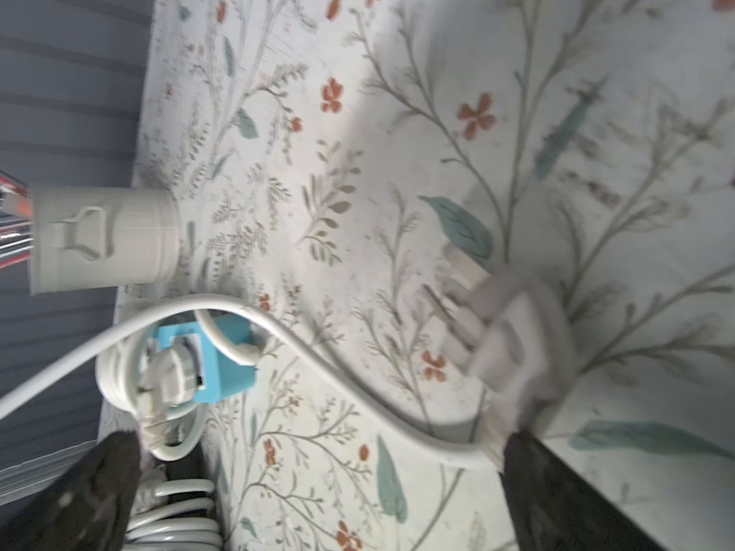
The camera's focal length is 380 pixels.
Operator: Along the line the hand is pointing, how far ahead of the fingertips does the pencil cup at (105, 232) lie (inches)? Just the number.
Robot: 8.8
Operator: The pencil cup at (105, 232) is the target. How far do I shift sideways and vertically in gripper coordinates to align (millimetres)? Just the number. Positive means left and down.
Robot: (186, 52)
